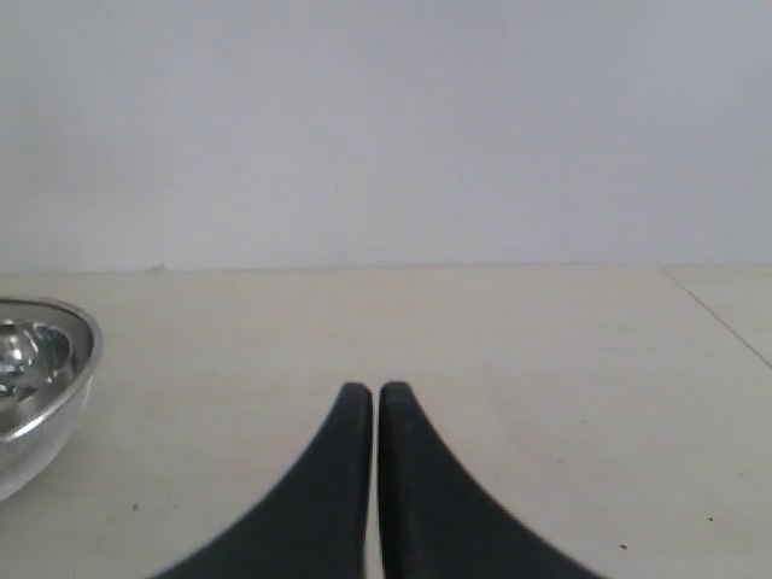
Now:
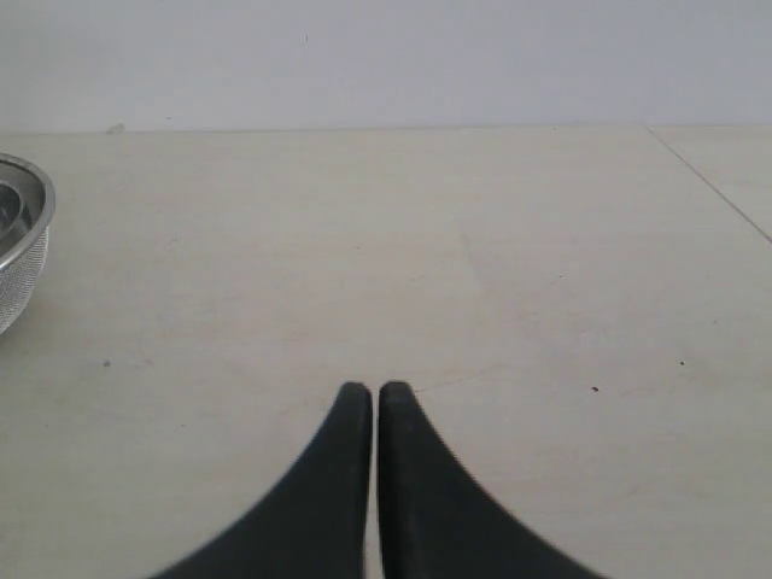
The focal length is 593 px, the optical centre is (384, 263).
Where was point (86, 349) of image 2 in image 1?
[116, 492]
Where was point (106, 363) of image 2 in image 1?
[135, 506]
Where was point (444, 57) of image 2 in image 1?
[462, 203]
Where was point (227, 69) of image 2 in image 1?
[263, 215]
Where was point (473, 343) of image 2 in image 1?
[496, 491]
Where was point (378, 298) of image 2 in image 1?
hidden
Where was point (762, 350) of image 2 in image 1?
out of view
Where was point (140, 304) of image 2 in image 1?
[170, 445]
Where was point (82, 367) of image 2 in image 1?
[111, 511]
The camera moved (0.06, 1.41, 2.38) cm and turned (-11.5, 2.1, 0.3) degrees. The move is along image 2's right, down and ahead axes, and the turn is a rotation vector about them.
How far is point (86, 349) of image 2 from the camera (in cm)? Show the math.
In image 1: (116, 492)
Lens distortion: small
Without the rotation = (116, 492) rotated by (11.5, -2.1, -0.3) degrees = (106, 367)
Parallax in x = 106 - 86 = 20 px
Pixels from centre = 106 - 384 = -278 px
Depth = (focal length · move right - pixels from centre · move ahead) / parallax = (593 · 0.06 - (-278) · 2.38) / 20 = (35.58 - (-661.64)) / 20 = 697.22 / 20 = 34.9 cm
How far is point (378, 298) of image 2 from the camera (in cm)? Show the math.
In image 1: hidden, so can't triangulate
Depth ≈ 40.0 cm
